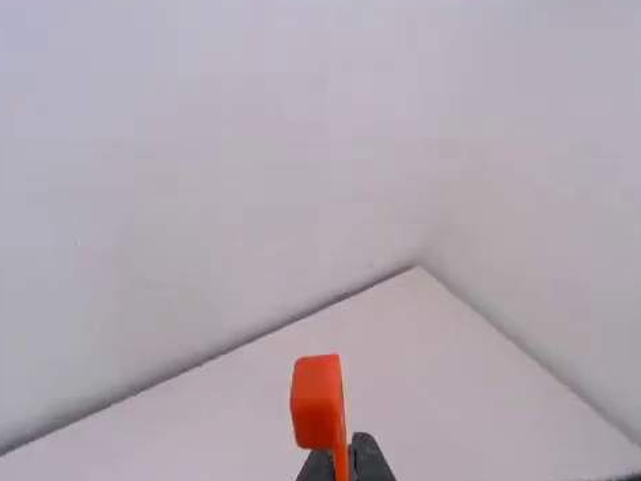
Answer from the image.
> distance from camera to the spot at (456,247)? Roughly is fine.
97 cm
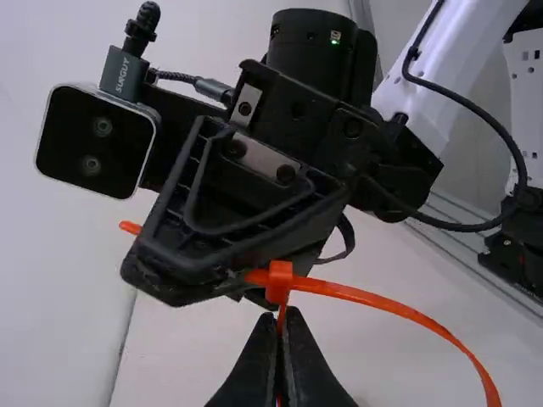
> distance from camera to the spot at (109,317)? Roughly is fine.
73 cm
